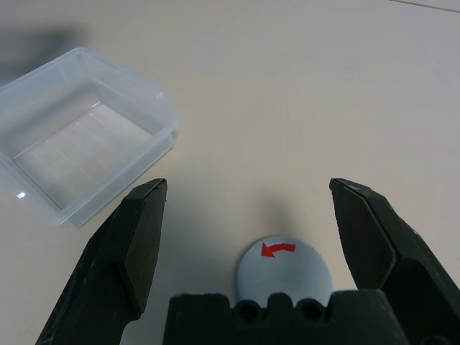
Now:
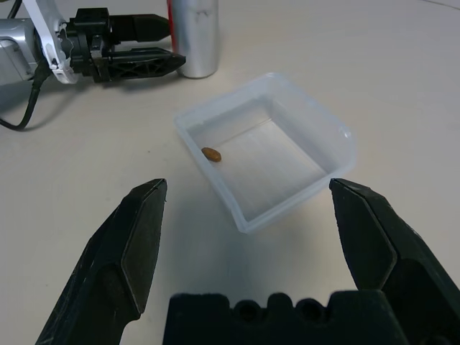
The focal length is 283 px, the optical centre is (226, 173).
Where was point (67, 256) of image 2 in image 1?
out of view
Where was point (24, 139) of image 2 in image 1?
out of view
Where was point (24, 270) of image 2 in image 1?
out of view
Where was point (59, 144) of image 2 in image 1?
out of view
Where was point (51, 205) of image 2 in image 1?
out of view
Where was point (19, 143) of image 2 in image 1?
out of view
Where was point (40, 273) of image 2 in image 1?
out of view
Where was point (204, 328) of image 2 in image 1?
on the gripper
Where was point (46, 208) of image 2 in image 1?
out of view
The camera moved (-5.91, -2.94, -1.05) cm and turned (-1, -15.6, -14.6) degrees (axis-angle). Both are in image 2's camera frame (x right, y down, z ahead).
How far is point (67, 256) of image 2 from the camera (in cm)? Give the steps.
In image 1: out of view, so can't triangulate
Depth by eye ~ 21.0 cm
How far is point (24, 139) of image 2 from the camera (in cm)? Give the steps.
In image 1: out of view, so can't triangulate
Depth by eye ~ 30.5 cm
